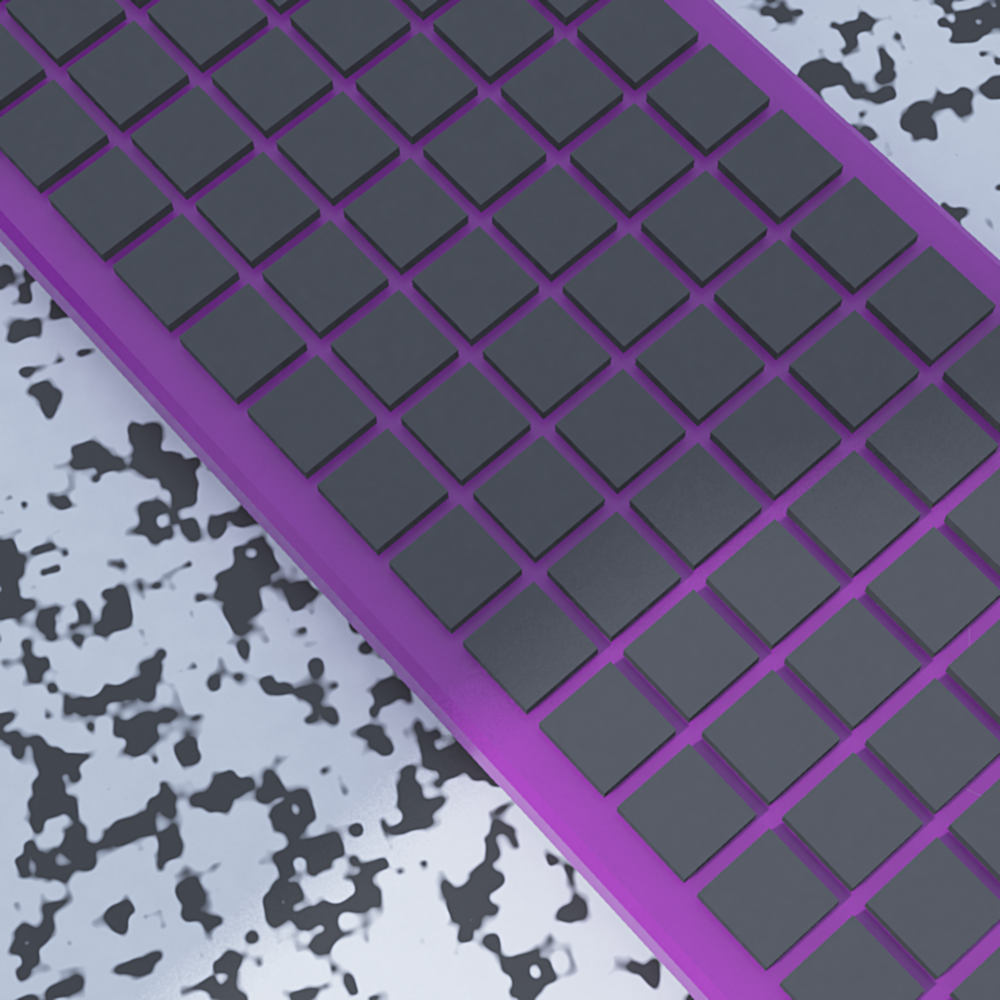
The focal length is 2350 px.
the spot at pixel column 925, row 455 depth estimate (mm): 403
the spot at pixel column 466, row 624 z-depth (mm): 396
the spot at pixel column 37, row 885 depth (mm): 395
the spot at pixel column 544, row 579 camera range (mm): 399
